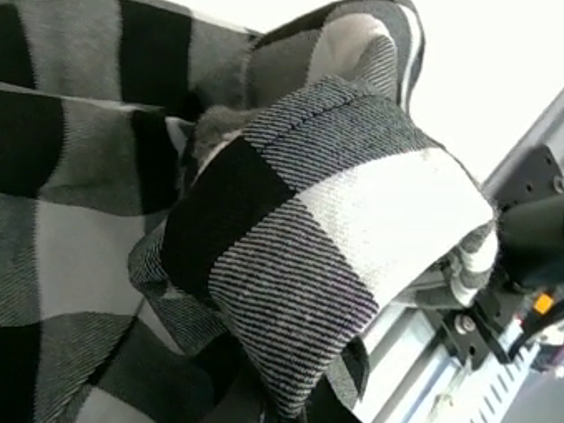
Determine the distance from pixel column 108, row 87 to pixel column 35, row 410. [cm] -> 12.3
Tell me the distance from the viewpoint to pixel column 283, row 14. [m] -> 0.391
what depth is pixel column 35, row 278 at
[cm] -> 21.0
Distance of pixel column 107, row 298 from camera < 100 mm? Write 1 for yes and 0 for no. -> 0
